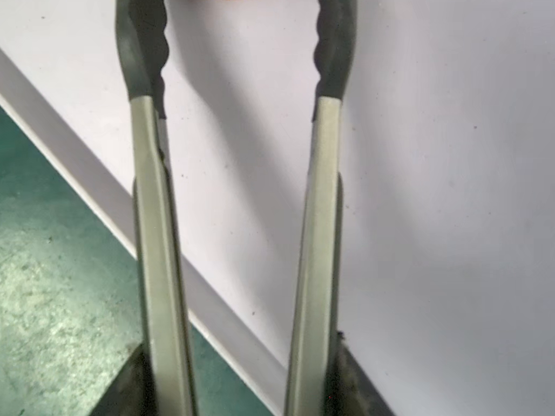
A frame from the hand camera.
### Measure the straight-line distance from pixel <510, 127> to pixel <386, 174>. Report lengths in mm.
57 mm

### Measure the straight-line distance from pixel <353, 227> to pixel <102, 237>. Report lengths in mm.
103 mm

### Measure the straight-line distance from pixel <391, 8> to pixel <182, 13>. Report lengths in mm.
90 mm

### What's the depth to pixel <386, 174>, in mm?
158 mm

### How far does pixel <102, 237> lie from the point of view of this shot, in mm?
144 mm

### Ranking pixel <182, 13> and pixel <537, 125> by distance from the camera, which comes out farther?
pixel <537, 125>

